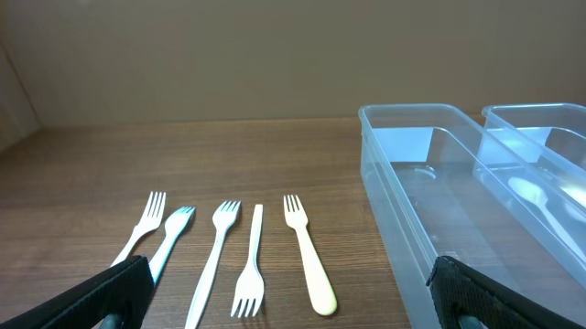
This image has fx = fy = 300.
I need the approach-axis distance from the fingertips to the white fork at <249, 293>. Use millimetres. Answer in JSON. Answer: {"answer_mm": 124}
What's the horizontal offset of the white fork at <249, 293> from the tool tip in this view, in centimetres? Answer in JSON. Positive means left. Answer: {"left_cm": 4.1}
